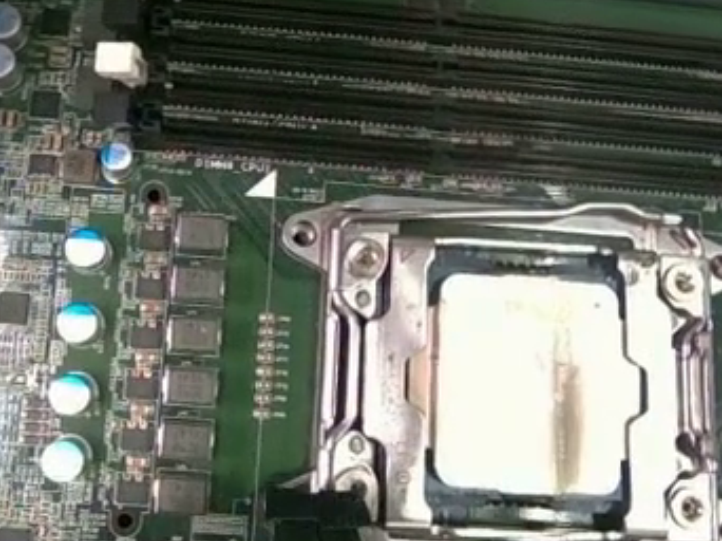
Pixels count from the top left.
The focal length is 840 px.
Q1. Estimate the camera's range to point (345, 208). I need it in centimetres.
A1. ~18.2 cm

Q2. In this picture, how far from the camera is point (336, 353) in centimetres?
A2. ~17.5 cm

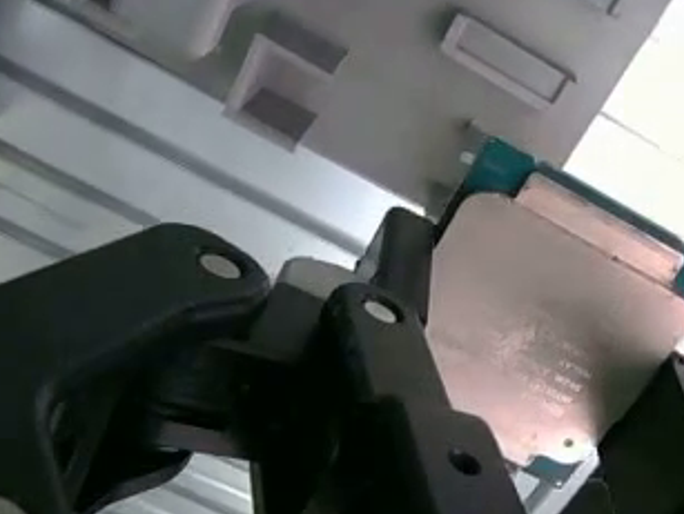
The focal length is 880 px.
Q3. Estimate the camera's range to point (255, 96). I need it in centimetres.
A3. ~39.7 cm

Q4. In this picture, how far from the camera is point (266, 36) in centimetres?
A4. ~36.6 cm

